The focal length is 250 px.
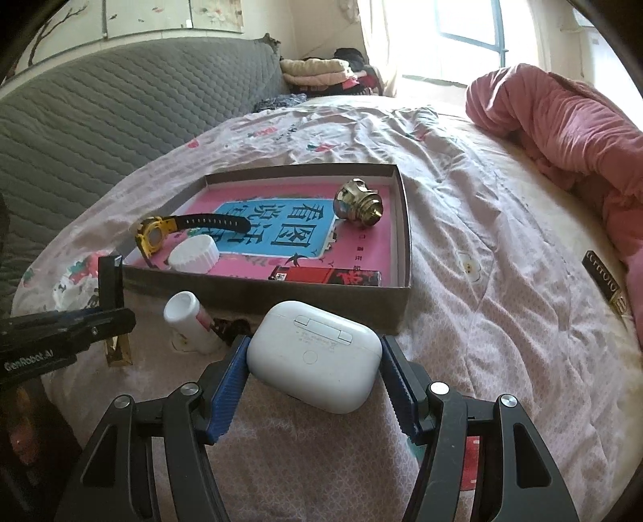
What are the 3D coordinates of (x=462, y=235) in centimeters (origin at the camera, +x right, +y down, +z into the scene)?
(14.1, -3.9, 21.0)

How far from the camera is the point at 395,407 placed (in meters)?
0.082

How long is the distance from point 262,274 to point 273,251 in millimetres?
31

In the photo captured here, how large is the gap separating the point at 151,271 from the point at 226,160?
39.3cm

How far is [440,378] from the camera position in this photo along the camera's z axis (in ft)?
0.396

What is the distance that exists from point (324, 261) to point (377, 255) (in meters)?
0.044

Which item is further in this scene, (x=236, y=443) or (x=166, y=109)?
(x=166, y=109)

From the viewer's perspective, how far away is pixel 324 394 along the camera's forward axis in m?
0.091

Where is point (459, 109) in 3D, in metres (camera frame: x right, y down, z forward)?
(0.817, -0.960, 1.012)

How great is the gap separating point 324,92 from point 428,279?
1879 millimetres

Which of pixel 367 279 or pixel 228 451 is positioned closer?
pixel 228 451

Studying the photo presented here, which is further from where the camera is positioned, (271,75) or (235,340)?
(271,75)

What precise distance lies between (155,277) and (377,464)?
21.0 cm

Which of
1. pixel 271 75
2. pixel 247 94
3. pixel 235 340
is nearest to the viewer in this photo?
pixel 235 340

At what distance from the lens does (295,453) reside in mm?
108

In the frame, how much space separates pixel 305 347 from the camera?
0.102m

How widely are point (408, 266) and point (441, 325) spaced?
0.140 feet

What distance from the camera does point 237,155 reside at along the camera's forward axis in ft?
1.614

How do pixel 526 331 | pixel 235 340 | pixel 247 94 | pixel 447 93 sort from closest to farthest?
pixel 235 340 → pixel 526 331 → pixel 247 94 → pixel 447 93

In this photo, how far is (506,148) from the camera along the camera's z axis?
500 mm

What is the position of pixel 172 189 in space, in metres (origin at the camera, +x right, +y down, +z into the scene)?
(-0.278, -0.166, 0.399)

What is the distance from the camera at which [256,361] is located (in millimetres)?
100

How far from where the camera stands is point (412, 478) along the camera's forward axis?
0.082 metres
